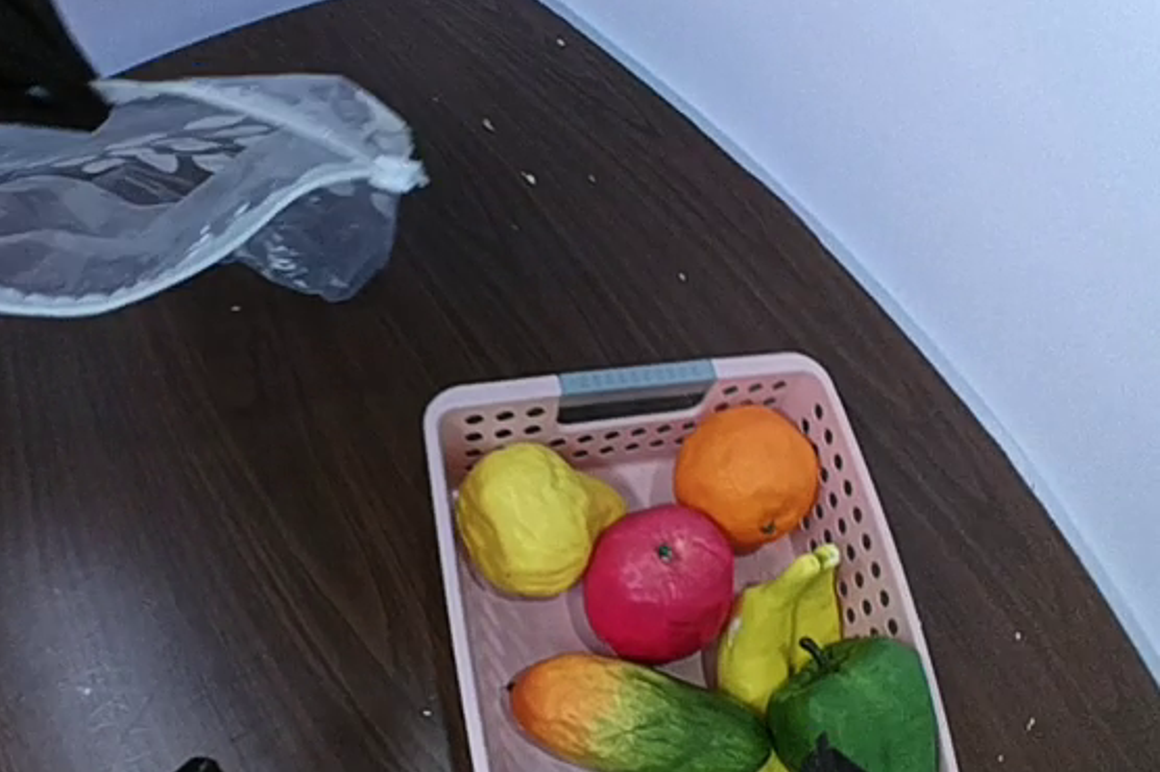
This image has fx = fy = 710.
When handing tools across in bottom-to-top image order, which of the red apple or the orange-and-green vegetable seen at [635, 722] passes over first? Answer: The orange-and-green vegetable.
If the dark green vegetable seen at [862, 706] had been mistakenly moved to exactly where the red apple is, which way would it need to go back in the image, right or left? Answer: Right.
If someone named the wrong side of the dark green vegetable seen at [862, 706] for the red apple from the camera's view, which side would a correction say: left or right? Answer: Left.
